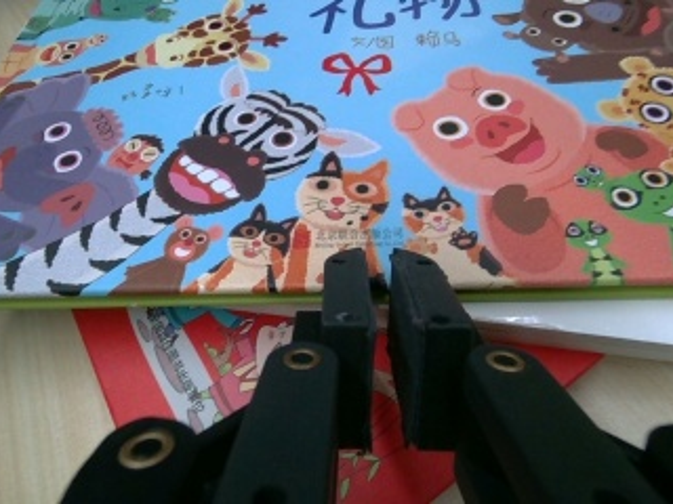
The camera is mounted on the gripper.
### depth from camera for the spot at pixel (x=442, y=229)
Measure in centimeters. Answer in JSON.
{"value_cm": 13.1}

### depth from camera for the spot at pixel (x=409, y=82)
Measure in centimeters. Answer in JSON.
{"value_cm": 17.9}

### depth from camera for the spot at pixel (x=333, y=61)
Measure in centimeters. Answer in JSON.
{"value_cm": 19.1}

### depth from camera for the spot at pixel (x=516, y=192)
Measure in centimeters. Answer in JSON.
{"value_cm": 13.9}

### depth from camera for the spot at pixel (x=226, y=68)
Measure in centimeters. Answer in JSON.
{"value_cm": 19.7}

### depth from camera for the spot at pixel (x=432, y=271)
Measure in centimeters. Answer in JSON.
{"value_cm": 9.4}

